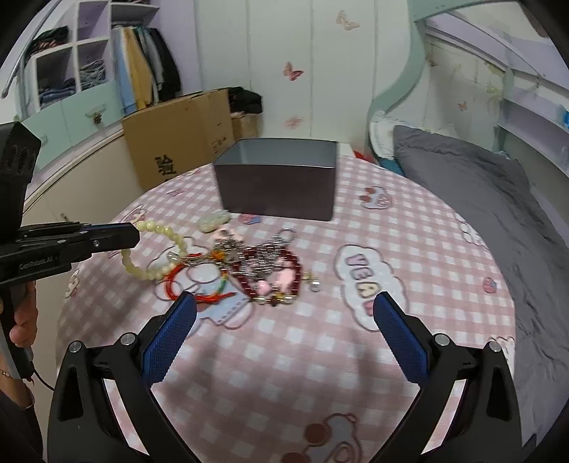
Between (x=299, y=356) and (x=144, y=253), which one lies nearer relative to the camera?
(x=299, y=356)

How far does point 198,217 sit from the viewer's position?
27.4 centimetres

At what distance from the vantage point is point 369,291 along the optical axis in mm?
178

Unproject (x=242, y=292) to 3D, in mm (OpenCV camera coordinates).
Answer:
(-36, 52, 185)

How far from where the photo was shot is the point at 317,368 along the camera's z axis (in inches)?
5.21

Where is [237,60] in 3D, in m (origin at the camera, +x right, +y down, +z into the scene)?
(-0.294, -1.091, 1.062)

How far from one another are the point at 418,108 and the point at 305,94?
0.762 metres

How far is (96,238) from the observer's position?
11.4 centimetres

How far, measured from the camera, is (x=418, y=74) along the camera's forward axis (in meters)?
0.907

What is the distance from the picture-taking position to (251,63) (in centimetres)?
107.7

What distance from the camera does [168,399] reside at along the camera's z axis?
0.109 m

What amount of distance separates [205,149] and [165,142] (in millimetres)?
188

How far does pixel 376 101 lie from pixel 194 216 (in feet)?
4.446

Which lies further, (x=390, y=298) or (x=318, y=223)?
(x=318, y=223)

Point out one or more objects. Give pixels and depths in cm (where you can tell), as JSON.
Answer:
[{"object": "grey bed", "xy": [480, 185]}, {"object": "red cord bracelet", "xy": [192, 281]}, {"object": "round table", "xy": [320, 356], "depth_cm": 13.9}]

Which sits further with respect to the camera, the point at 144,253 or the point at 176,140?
the point at 176,140

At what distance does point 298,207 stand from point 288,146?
0.081 meters

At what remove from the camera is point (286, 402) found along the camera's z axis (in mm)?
114
